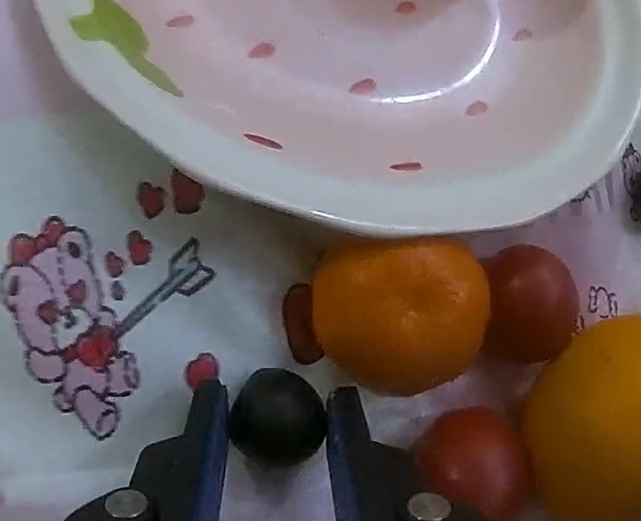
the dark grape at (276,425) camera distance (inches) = 5
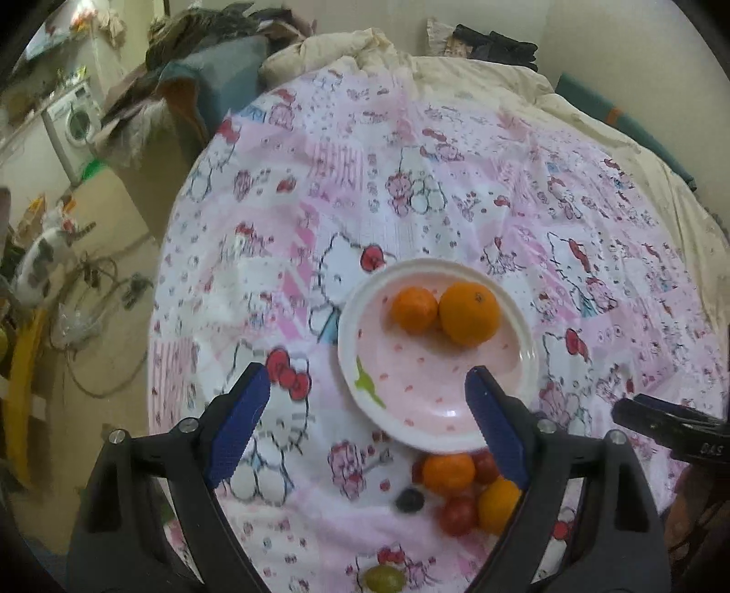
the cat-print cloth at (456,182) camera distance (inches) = 16
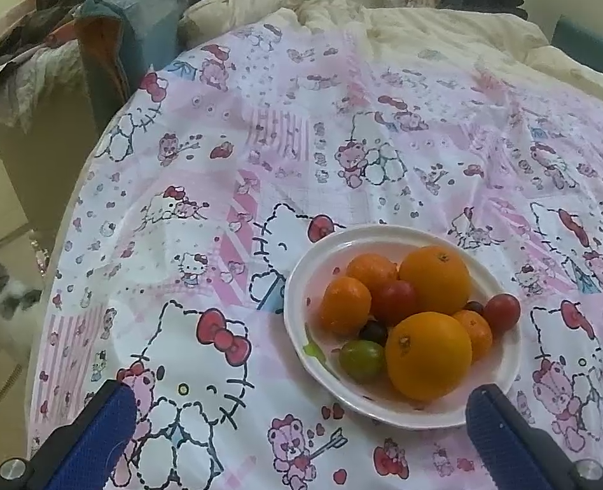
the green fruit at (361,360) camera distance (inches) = 10
